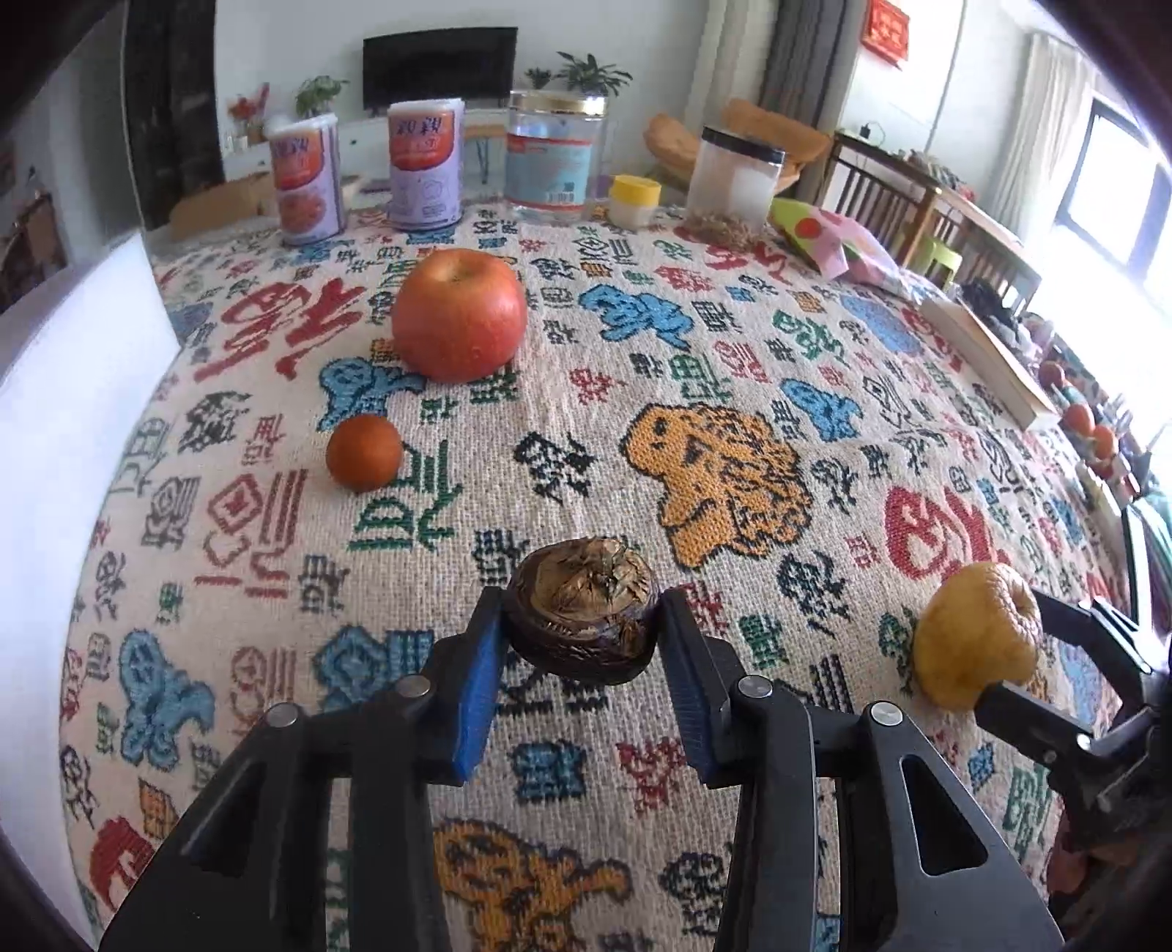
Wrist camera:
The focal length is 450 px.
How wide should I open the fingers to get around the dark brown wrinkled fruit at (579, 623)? 3.8 cm.
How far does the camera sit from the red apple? 18.3 cm.
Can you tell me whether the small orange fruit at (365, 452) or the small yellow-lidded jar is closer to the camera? The small orange fruit.
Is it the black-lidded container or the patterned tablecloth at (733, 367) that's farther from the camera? The black-lidded container.
